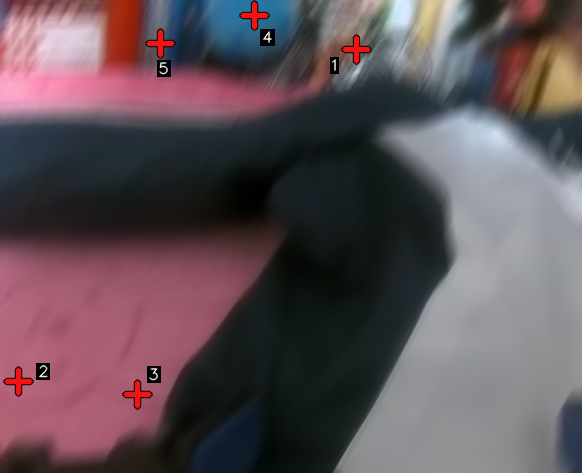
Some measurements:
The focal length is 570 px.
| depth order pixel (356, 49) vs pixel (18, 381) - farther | pixel (356, 49) |
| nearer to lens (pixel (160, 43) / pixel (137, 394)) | pixel (137, 394) |
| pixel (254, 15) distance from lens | 42.9 cm |
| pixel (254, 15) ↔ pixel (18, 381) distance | 34.6 cm |
